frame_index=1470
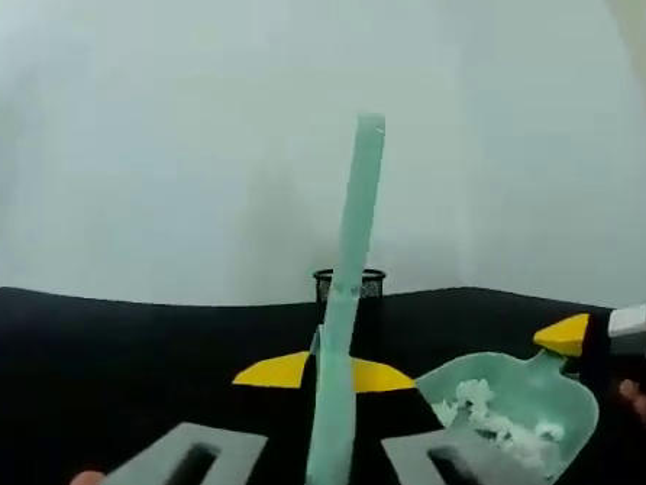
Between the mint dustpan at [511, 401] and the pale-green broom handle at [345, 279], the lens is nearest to the pale-green broom handle.
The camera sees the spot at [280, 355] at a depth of thirty-four centimetres.
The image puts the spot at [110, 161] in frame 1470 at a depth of fifty centimetres.
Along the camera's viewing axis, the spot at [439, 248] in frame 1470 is seventy-three centimetres out.
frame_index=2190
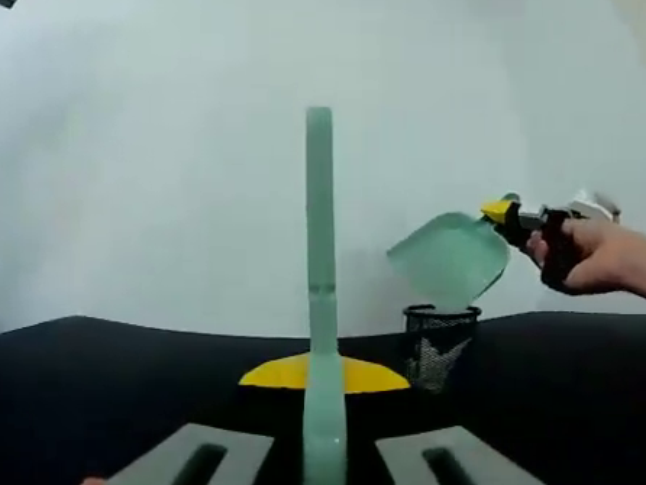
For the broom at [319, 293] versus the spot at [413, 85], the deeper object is the spot at [413, 85].
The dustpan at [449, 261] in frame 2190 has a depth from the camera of thirty-nine centimetres.
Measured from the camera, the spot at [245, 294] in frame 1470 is sixty centimetres away.
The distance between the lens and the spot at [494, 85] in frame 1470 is fifty-nine centimetres.
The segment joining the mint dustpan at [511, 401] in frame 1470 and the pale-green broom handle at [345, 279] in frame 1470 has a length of twenty centimetres.
